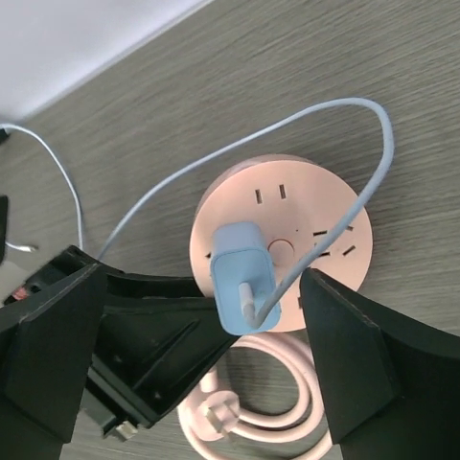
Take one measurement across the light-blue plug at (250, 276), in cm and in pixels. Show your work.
Actual span: about 2.6 cm
Edges: (214, 283), (273, 273)
Span in the image = sqrt((273 - 214)^2 + (283 - 273)^2) = 60 px
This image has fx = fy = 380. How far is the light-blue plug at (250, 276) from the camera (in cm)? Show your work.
Depth = focal length * actual span / span in the image = 380 * 2.6 / 60 = 16.5 cm
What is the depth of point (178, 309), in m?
0.20
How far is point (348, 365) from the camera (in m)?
0.10
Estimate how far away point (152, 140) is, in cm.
33.2
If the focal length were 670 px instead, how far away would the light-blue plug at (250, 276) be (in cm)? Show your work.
Depth = focal length * actual span / span in the image = 670 * 2.6 / 60 = 29.0 cm
